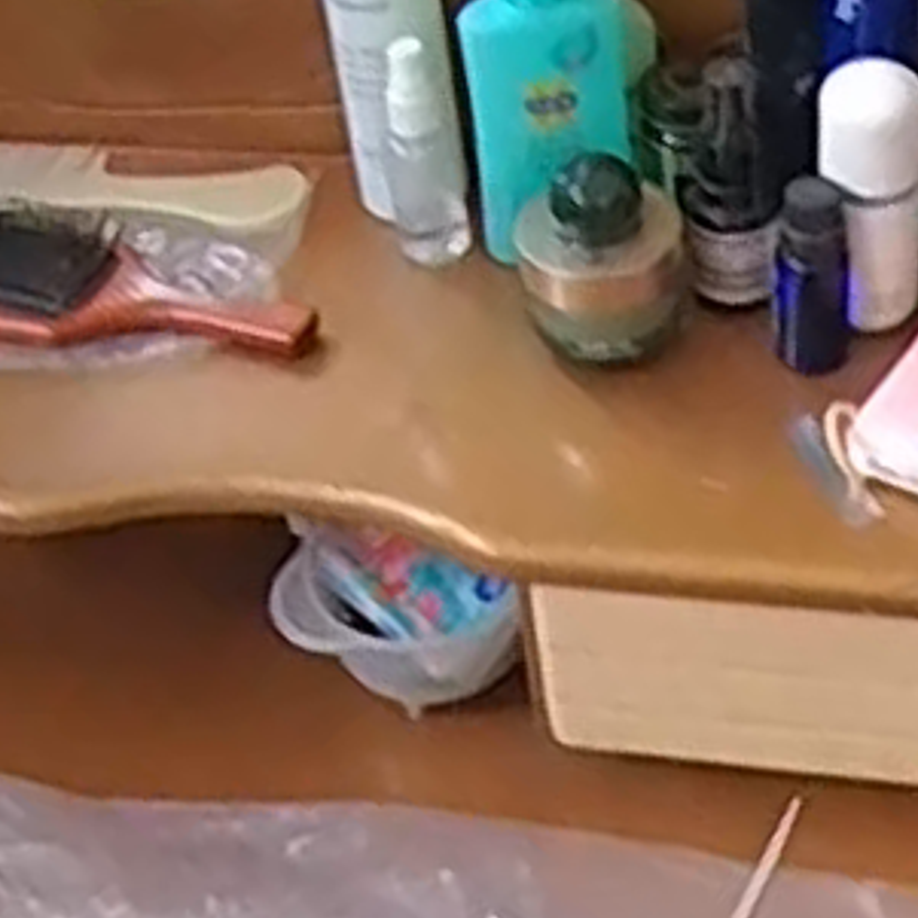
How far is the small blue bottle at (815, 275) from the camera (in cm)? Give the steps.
Edges: (806, 175), (813, 376)
Actual span: about 7.5 cm
Apparent span = sqrt((813 - 806)^2 + (376 - 175)^2) = 201 px
Focal length: about 1830 px
Distance = focal length * actual span / apparent span = 1830 * 7.5 / 201 = 68.3 cm
